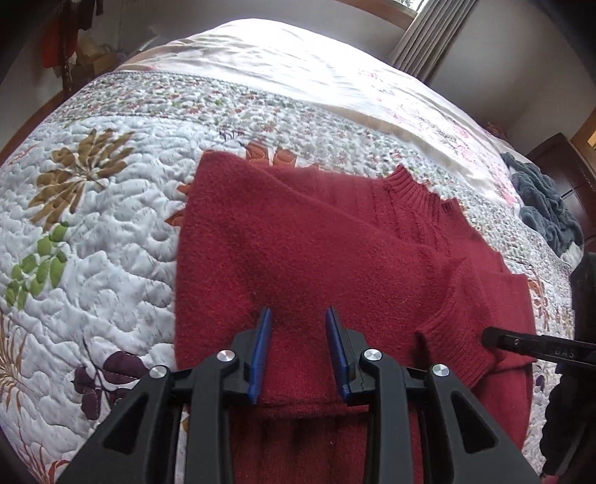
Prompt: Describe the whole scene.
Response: A dark red knit garment lies partly folded on a bed covered with a white quilt printed with leaves and flowers. Black gripper arms with blue pads reach in from the bottom, and another dark arm reaches in from the right. A curtain and a crumpled grey-blue cloth are visible in the background.

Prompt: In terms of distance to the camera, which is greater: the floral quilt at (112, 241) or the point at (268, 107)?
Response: the point at (268, 107)

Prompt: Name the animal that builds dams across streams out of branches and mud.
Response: The beaver builds dams out of branches and mud.

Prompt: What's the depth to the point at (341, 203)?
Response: 20.4 cm

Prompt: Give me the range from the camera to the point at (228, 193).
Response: 14.7 cm

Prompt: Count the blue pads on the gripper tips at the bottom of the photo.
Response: There are two blue pads.

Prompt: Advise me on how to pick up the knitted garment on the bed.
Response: Grip it gently by a folded edge, without stretching the knit.

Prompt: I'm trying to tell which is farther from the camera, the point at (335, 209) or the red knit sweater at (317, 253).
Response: the point at (335, 209)

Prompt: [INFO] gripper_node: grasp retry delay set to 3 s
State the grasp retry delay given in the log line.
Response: 3 s

